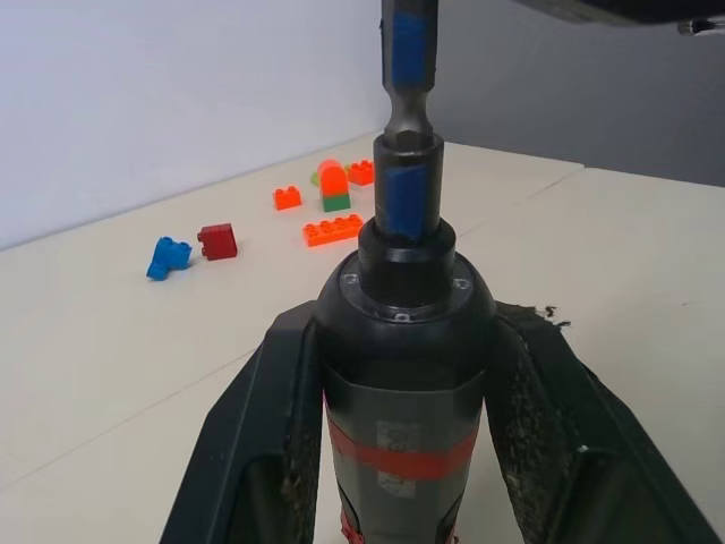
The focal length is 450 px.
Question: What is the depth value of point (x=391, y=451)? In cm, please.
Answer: Approximately 8 cm.

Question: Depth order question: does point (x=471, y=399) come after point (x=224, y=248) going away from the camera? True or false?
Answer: false

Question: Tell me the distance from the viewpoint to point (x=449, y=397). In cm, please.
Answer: Roughly 8 cm from the viewpoint.

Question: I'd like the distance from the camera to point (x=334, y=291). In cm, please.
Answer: Close to 8 cm.

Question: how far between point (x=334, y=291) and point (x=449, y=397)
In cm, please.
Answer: Straight line: 3 cm.

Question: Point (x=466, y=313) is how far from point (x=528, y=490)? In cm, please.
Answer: Close to 3 cm.

